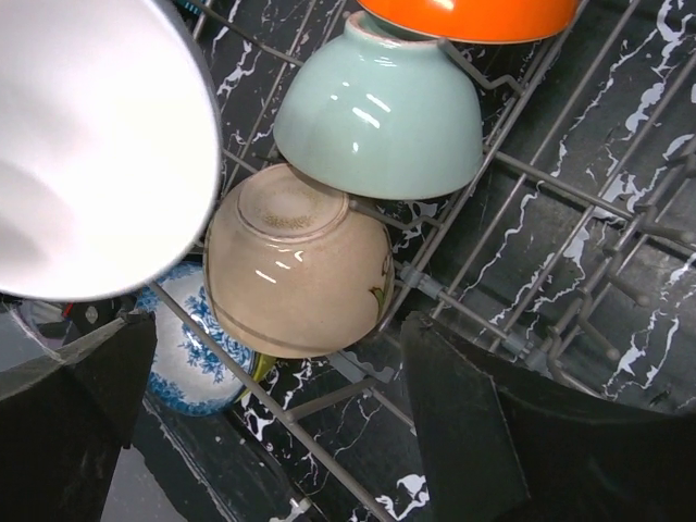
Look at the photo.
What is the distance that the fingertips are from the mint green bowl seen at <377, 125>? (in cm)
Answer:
12.2
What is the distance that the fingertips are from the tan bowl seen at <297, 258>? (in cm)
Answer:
8.1
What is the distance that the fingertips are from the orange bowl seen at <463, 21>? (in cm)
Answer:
16.4
